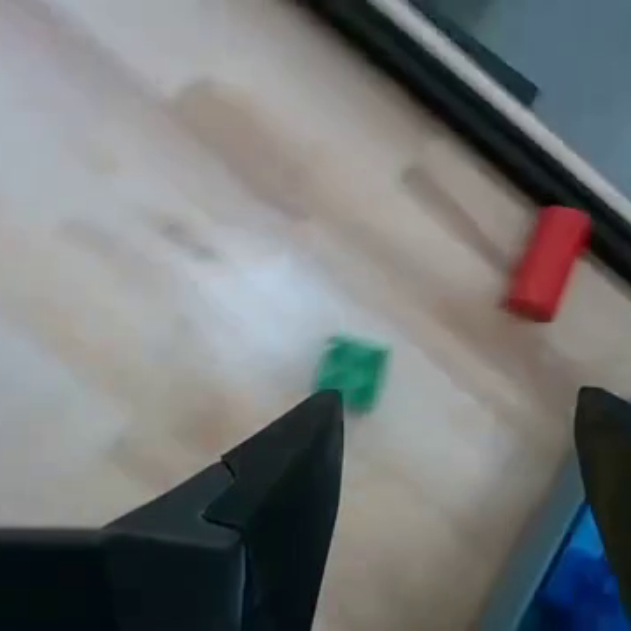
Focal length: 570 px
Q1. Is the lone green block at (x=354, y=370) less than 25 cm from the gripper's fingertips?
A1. yes

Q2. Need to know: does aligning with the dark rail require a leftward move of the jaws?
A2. no

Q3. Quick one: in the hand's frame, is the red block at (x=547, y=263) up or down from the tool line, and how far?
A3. 2.5 cm down

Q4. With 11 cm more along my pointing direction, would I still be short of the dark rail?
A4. yes

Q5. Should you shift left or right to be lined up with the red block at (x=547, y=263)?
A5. right

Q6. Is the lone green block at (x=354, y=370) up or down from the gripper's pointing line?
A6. down

